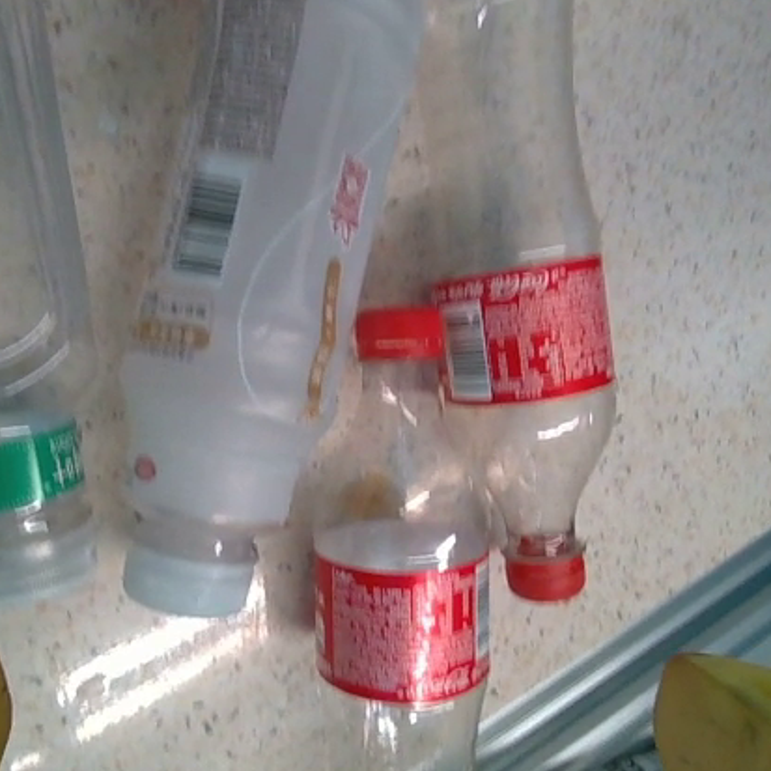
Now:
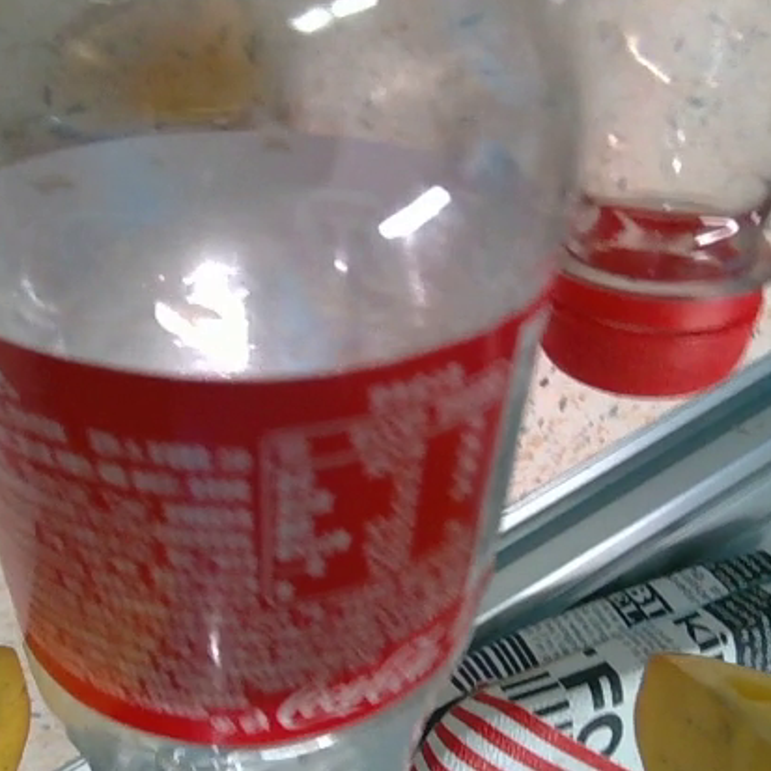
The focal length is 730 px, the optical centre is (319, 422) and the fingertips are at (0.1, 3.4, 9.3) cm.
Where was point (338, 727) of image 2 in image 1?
[436, 701]
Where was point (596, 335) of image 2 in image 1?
[525, 577]
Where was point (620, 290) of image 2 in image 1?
[529, 560]
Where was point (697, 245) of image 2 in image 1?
[552, 544]
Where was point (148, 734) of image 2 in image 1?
[377, 701]
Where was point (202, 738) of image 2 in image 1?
[394, 699]
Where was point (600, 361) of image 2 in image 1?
[527, 585]
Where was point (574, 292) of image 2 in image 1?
[514, 565]
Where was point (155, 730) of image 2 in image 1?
[379, 698]
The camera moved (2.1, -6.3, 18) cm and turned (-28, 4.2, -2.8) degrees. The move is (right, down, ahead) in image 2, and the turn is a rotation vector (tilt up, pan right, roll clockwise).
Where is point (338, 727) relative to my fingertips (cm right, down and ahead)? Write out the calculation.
Match in image 1: (436, 701)
Lens distortion: small
Without the rotation = (436, 701) rotated by (28, -4.2, 2.8) degrees = (371, 334)
Shift in y = 334 − 727 = -393 px
Pixels from centre = 334 − 422 = -88 px
Depth = (focal length × move down − pixels from centre × move ahead) ÷ shift = (730 × (-6.3) − (-88) × 18) ÷ (-393) = (-4599 − (-1584)) ÷ (-393) = -3015 ÷ (-393) = 7.7 cm
Right of the camera = (x − centre x) × depth ÷ focal length = (338 − 319) × 7.7 ÷ 730 = 0.2 cm
Down from the camera = (y − centre y) × depth ÷ focal length = (727 − 422) × 7.7 ÷ 730 = 3.2 cm
From the fingertips = (right, down, depth) − fingertips = (0.2, 3.2, 7.7) − (0.1, 3.4, 9.3) = (0.1, -0.2, -1.6) cm
If I closed now, would that point be between the fingertips? yes
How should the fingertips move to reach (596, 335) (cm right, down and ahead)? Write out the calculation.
Match in image 1: (525, 577)
Lens distortion: small
Without the rotation = (525, 577) rotated by (28, -4.2, 2.8) degrees = (471, 222)
Shift in x = 471 − 596 = -125 px
Pixels from centre = 471 − 319 = 152 px
Depth = (focal length × move right − pixels from centre × move ahead) ÷ shift = (730 × 2.1 − 152 × 18) ÷ (-125) = (1533 − 2736) ÷ (-125) = -1203 ÷ (-125) = 9.6 cm
Right of the camera = (x − centre x) × depth ÷ focal length = (596 − 319) × 9.6 ÷ 730 = 3.6 cm
Down from the camera = (y − centre y) × depth ÷ focal length = (335 − 422) × 9.6 ÷ 730 = -1.1 cm
From the fingertips = (right, down, depth) − fingertips = (3.6, -1.1, 9.6) − (0.1, 3.4, 9.3) = (3.5, -4.5, 0.3) cm
If I closed now, would that point be between the fingertips? no
